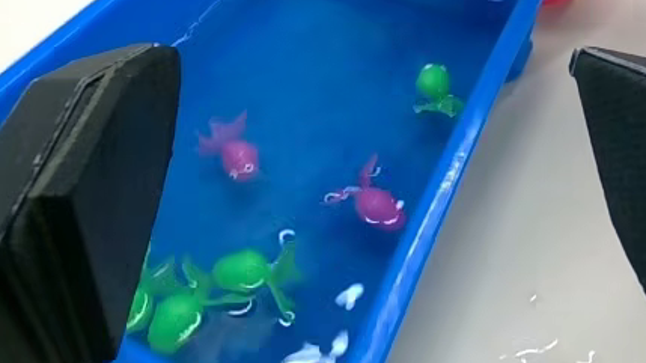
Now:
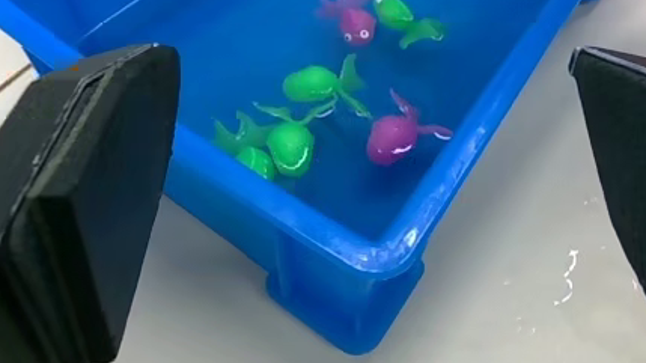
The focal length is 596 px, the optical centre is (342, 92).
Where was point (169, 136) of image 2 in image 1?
on the gripper
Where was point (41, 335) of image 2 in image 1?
on the gripper
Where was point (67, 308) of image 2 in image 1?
on the gripper
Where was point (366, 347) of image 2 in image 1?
out of view
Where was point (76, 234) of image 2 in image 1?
on the gripper
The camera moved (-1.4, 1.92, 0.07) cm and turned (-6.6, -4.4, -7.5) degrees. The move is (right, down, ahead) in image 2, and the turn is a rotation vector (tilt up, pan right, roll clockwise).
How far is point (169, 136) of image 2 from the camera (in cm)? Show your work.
Match in image 1: it moves with the camera, so can't triangulate
Depth: about 9.1 cm
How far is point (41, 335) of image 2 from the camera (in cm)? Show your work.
Match in image 1: it moves with the camera, so can't triangulate
Depth: about 6.0 cm
